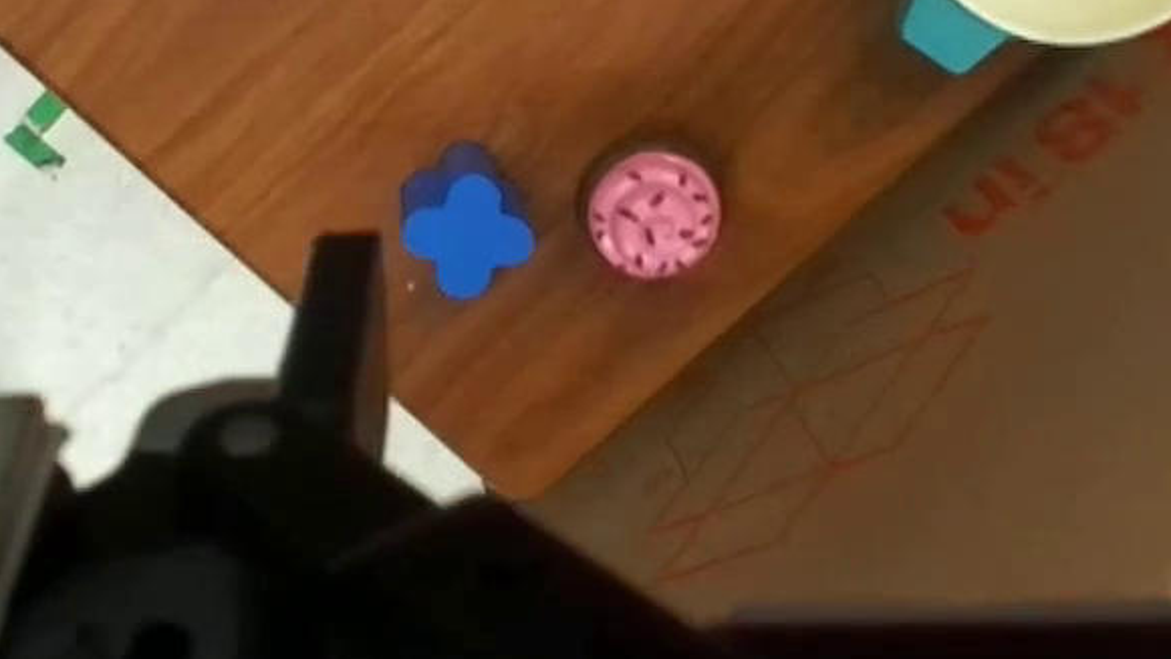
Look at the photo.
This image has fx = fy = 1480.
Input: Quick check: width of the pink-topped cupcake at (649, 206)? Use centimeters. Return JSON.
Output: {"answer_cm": 4.4}
